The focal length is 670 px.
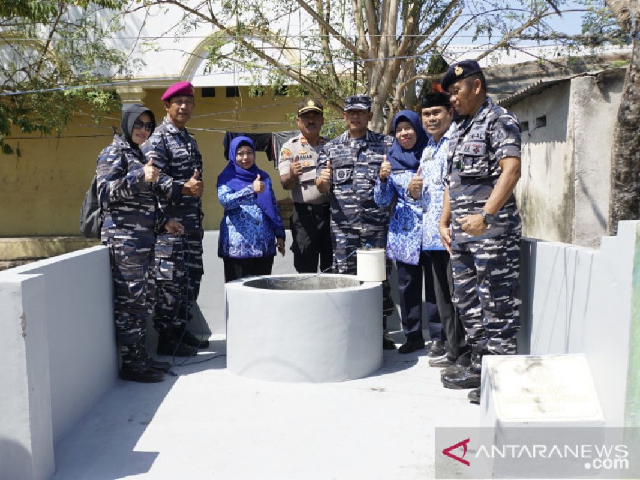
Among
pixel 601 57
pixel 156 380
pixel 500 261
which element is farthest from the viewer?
pixel 601 57

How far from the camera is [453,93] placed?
398 centimetres

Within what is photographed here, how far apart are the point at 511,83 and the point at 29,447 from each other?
9.01 m

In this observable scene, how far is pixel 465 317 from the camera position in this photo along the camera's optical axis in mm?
4124

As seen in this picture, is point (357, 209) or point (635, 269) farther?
point (357, 209)

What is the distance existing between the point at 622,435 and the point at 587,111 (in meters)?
5.90

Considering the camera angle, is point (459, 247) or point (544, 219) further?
point (544, 219)

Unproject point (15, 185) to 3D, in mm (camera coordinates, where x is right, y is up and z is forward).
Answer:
(-6620, 1179, 14518)

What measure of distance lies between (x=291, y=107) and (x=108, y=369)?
31.7 ft

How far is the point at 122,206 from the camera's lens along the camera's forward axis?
4.28 metres

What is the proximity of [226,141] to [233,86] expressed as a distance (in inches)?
296

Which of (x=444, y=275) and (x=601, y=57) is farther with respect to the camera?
(x=601, y=57)

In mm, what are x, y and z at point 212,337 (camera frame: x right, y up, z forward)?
(-958, -870, 5998)

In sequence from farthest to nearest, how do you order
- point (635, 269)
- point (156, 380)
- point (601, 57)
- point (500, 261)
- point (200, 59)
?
point (200, 59) > point (601, 57) > point (156, 380) > point (500, 261) > point (635, 269)

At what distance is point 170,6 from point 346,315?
369 inches

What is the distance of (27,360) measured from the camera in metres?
2.86

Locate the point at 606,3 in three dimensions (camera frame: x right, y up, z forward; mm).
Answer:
(2393, 1980, 5690)

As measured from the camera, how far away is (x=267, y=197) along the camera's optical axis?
5.36m

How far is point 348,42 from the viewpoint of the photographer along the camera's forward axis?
25.1 feet

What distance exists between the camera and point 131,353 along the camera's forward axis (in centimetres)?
458

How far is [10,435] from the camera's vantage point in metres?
2.87

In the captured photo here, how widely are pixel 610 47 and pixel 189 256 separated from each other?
735 cm

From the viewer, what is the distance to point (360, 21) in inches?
309
